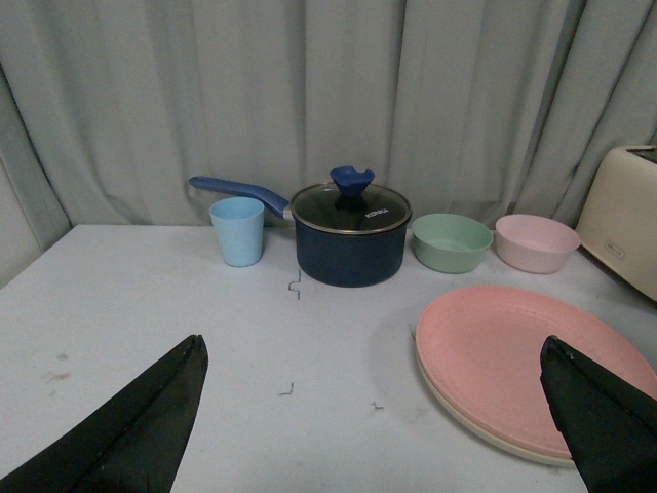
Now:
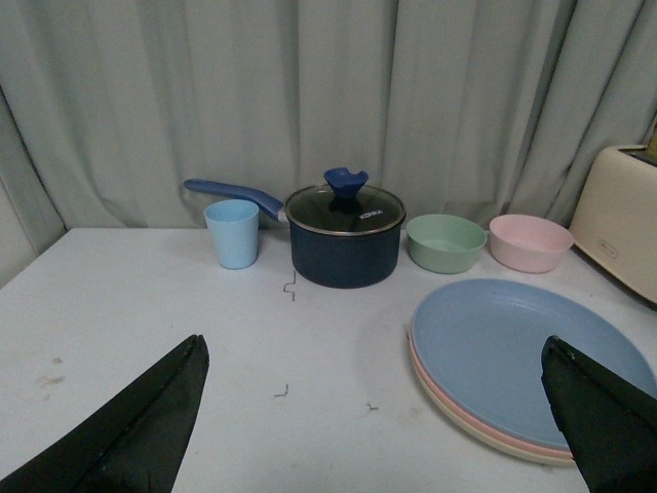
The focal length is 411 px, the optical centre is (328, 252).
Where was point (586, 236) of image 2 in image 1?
[593, 237]
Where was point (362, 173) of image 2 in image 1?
[368, 171]
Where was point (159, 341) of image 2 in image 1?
[164, 338]
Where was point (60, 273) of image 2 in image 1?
[65, 269]
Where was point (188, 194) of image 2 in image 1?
[193, 191]
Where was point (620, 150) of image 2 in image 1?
[628, 150]
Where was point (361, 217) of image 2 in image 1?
[367, 215]
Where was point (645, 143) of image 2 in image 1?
[653, 143]
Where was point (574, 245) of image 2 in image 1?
[581, 246]
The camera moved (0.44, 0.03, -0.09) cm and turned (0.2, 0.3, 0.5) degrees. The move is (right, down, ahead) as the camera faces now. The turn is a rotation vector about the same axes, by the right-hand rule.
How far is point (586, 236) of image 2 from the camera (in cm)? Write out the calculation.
In image 1: (593, 237)
Lens distortion: small
With the camera's turn undone = (593, 237) rotated by (-0.2, -0.3, -0.5) degrees = (590, 236)
Shift in x = 590 - 586 = 4 px, too small to triangulate
Estimated depth ≈ 63.2 cm
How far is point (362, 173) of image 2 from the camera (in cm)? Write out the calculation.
In image 1: (368, 171)
Lens distortion: small
With the camera's turn undone = (368, 171) rotated by (-0.2, -0.3, -0.5) degrees = (365, 172)
Shift in x = 365 - 362 = 3 px, too small to triangulate
Estimated depth ≈ 55.5 cm
